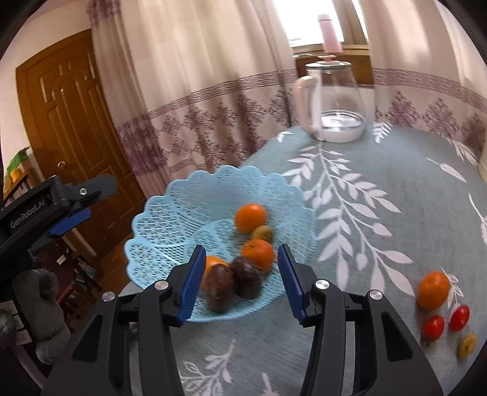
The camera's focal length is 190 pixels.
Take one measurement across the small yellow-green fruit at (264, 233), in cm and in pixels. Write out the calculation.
True size ≈ 2.5 cm
Edges: (253, 231), (273, 235)
Apparent size = √((273 − 253)² + (235 − 231)²) = 20 px
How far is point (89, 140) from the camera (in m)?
1.136
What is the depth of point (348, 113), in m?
0.387
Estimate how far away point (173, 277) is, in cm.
8.0
